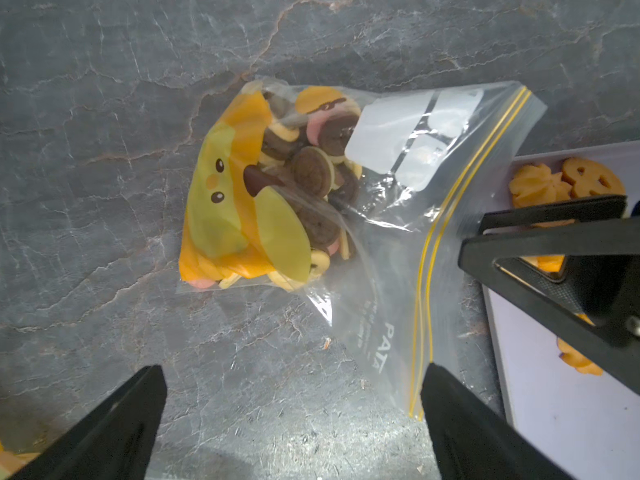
Would the gripper still be short of the cookies @ <313, 170> after advancing 2 inches in the direction it points?
A) Yes
B) No
-> A
How should the TCP move vertically in its camera image, up or down, to point straight at the cookies @ <313, 170>?
A) down
B) up
-> B
lateral delta fingertips to the cookies @ <313, 170>
-> 0.5 inches right.
